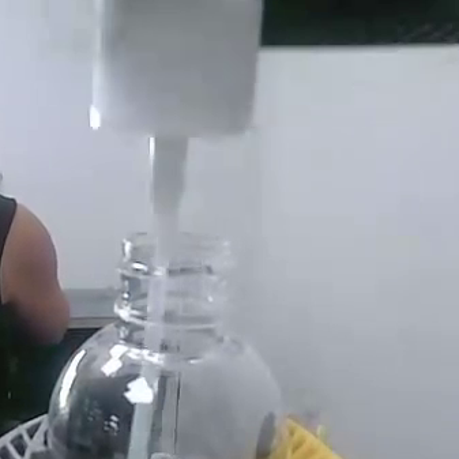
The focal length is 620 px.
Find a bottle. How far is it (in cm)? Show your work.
Position in the image: (192, 401)
Opposite edges: (48, 442), (279, 440)
Size in pixels = sqrt((279 - 48)^2 + (442 - 440)^2) = 231 px
Actual size: about 4.3 cm
Distance from the camera = focal length * actual size / size in pixels = 620 * 4.3 / 231 = 11.5 cm
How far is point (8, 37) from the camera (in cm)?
176.0
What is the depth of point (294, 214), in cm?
126.1
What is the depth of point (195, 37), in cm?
8.5
